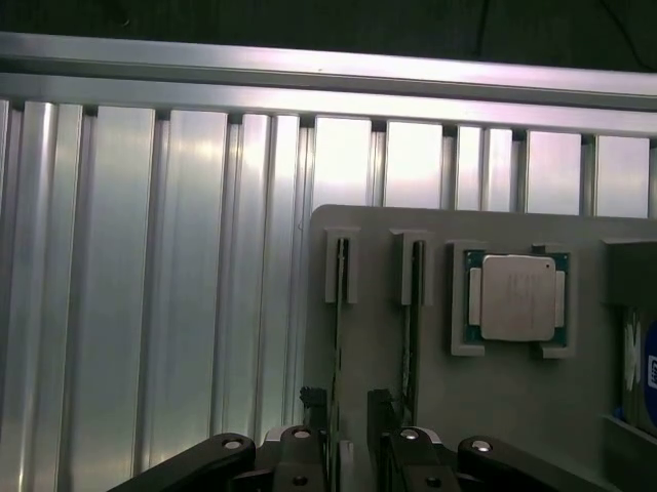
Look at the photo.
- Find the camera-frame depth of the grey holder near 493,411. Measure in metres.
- It's 0.212 m away.
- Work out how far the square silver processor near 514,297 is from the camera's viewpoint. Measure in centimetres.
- Roughly 20.1 cm from the viewpoint.
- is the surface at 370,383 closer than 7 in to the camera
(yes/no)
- No.
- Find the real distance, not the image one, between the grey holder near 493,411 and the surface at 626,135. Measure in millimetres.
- Close to 174 mm.
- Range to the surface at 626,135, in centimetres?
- That's 23.0 cm.
